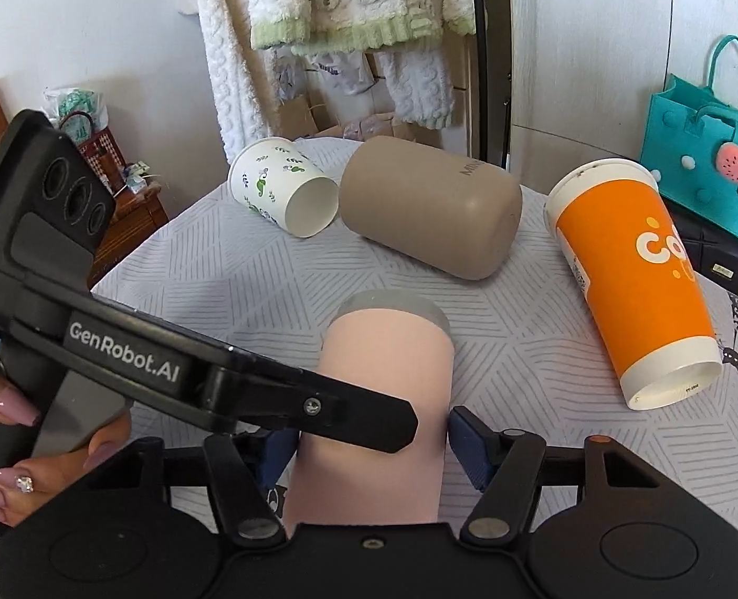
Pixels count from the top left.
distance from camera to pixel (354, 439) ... 107 millimetres
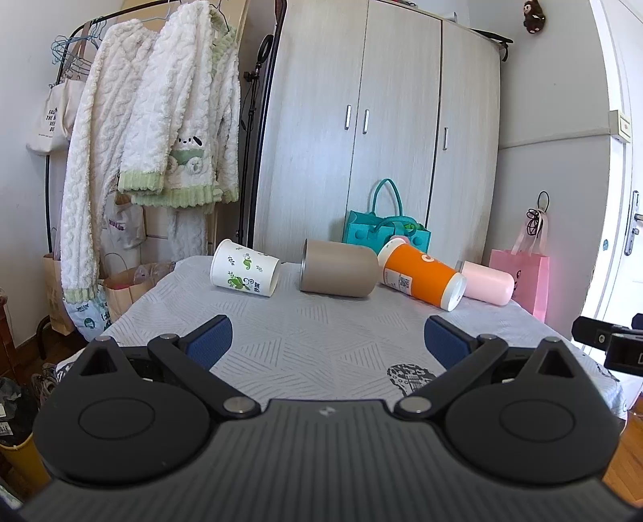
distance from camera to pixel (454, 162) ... 1165 millimetres
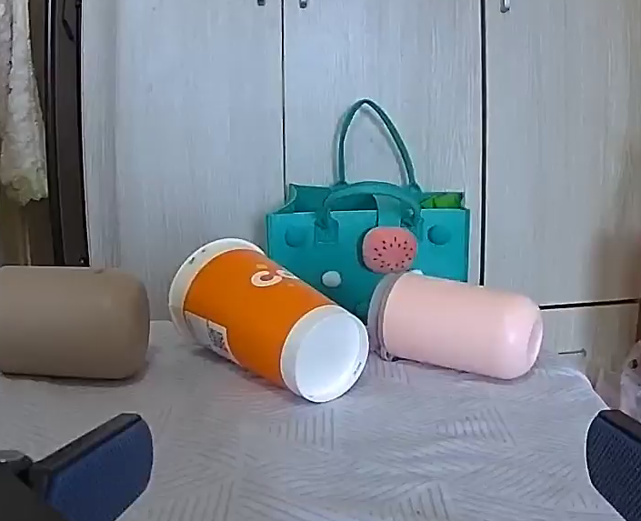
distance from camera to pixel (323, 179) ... 1152 millimetres
